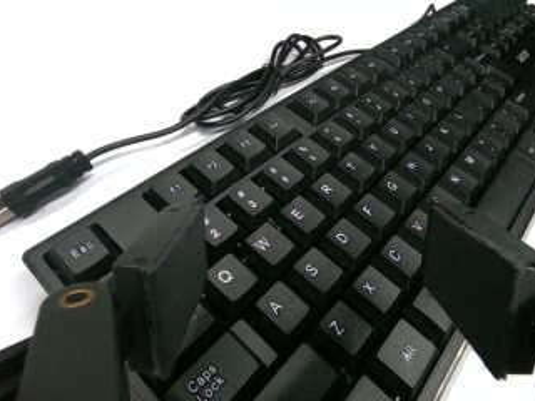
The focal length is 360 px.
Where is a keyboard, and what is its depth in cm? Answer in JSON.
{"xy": [440, 121], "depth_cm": 19.5}
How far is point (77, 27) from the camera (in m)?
0.236
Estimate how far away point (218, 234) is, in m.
0.131
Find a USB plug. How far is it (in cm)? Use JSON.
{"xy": [32, 191], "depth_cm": 14.3}
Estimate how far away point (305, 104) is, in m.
0.183
